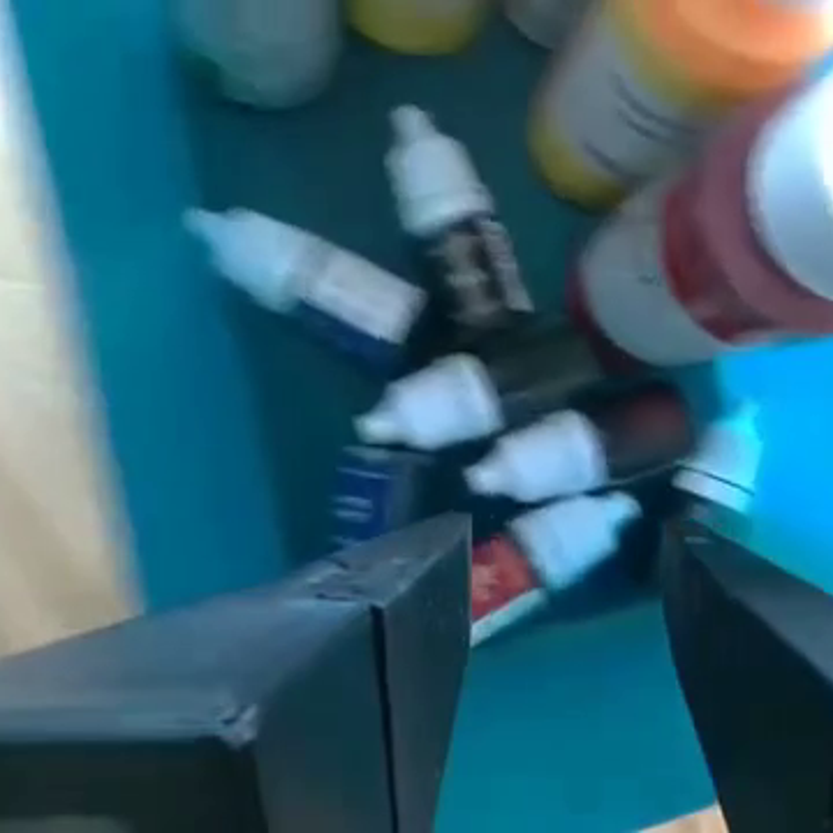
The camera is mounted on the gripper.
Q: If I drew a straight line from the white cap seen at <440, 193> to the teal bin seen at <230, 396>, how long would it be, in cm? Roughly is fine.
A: 6 cm
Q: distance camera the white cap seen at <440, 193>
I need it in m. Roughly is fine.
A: 0.15 m
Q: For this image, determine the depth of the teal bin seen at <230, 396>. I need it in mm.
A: 159 mm
